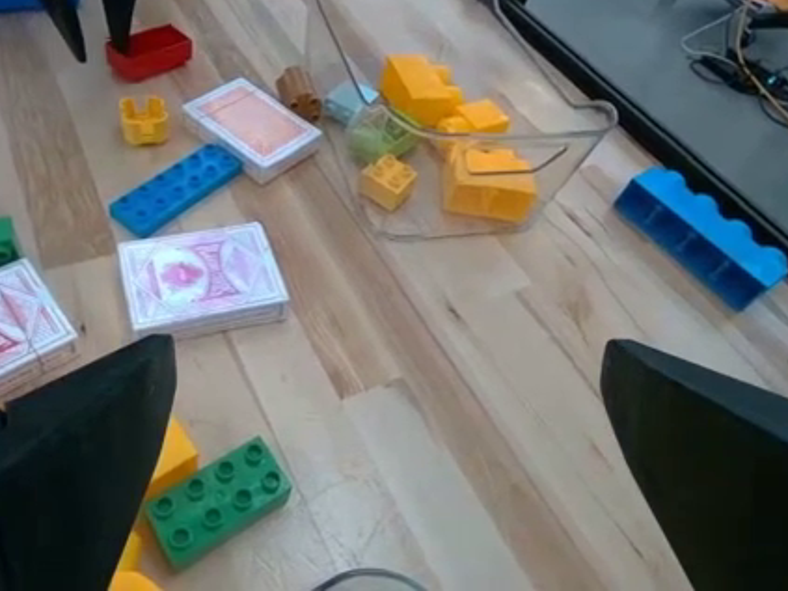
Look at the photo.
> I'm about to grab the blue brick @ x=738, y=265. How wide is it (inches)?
About 1.9 inches
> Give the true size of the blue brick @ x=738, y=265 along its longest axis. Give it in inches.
About 4.9 inches
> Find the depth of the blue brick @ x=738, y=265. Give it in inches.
About 17.8 inches
